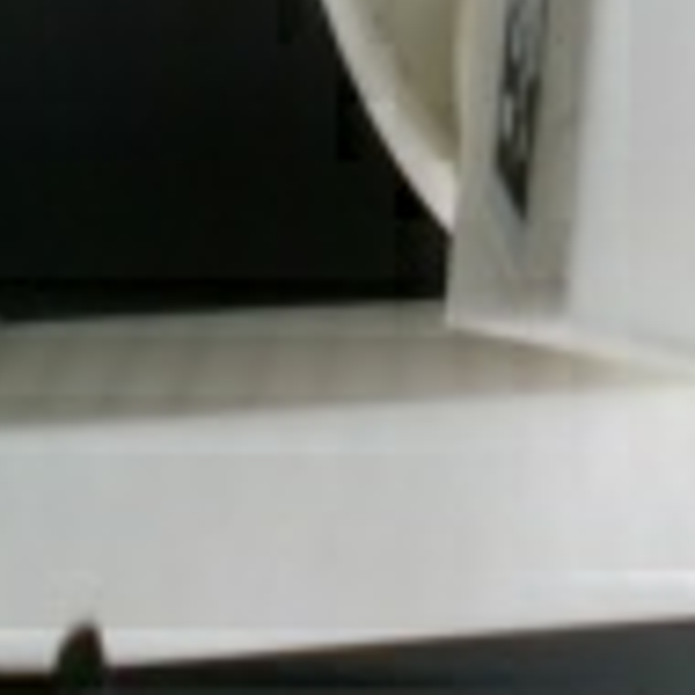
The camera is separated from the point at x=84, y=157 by 0.191 metres.
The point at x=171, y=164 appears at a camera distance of 0.191 metres.
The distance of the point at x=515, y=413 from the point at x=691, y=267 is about 0.077 metres.
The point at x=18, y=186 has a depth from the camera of 0.193 metres.
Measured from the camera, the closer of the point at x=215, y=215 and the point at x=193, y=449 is the point at x=193, y=449.
